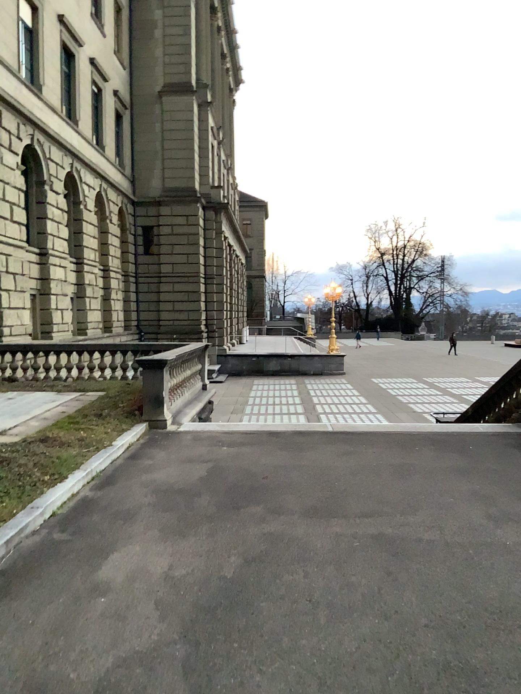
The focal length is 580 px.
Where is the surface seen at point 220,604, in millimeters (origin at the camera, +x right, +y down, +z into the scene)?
(-225, 1508, 3275)

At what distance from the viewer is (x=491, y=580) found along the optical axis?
363cm

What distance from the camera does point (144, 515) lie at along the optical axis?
473 centimetres

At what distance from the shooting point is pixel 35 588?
11.4ft

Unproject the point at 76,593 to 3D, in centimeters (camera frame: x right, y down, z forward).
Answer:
(-108, 150, 340)

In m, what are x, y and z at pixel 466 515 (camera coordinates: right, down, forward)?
(1.71, 1.45, 4.76)

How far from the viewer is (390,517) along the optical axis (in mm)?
4703

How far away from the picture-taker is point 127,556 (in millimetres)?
3955

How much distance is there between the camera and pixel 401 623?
308cm

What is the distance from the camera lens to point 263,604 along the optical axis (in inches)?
129

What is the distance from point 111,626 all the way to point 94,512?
186 centimetres

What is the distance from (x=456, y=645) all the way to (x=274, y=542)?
1576 millimetres

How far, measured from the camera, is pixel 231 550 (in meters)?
4.05

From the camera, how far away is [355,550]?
406 cm
